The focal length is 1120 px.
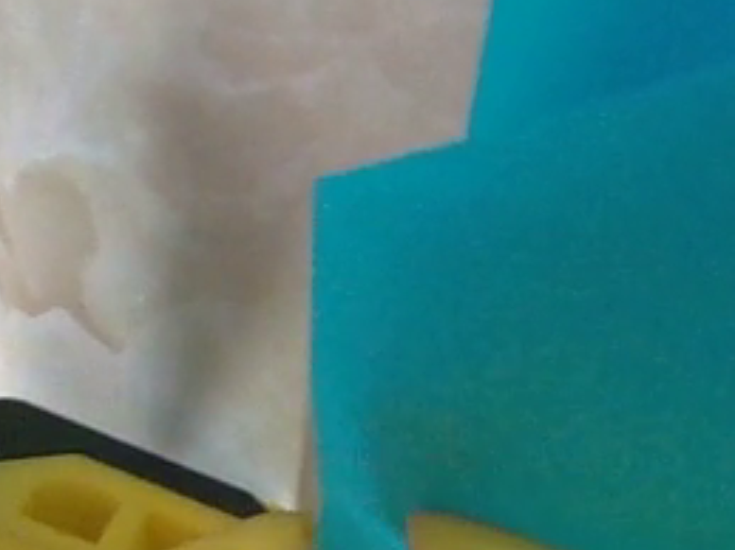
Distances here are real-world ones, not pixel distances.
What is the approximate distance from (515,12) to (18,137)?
0.103 metres

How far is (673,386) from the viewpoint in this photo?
7.6cm

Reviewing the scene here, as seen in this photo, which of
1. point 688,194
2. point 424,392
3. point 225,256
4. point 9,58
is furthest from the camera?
point 9,58

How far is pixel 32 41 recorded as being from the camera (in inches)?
6.56

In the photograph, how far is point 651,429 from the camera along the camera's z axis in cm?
7.9

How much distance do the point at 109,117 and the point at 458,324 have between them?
3.44 inches

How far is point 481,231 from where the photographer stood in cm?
7.9

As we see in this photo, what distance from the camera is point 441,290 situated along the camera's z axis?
0.274 feet

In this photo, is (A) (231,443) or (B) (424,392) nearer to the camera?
(B) (424,392)

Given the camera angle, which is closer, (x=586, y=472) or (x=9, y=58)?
(x=586, y=472)

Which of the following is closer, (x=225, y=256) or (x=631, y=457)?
(x=631, y=457)

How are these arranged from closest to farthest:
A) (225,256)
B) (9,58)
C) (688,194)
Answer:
(688,194), (225,256), (9,58)

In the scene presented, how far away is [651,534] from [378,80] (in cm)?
5.4

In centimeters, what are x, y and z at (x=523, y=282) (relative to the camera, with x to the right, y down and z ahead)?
(1.1, 0.0, 7.8)

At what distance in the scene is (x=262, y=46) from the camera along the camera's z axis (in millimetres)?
128

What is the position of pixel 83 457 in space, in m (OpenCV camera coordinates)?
(-0.035, 0.022, 0.139)

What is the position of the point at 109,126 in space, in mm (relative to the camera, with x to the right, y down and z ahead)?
(-36, -21, 156)

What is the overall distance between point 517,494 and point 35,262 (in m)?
0.117

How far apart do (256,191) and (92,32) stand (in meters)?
0.040

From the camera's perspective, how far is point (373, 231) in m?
0.086

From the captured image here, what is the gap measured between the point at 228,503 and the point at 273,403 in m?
0.013

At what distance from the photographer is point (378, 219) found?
0.085 meters

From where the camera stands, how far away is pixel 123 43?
0.149 meters
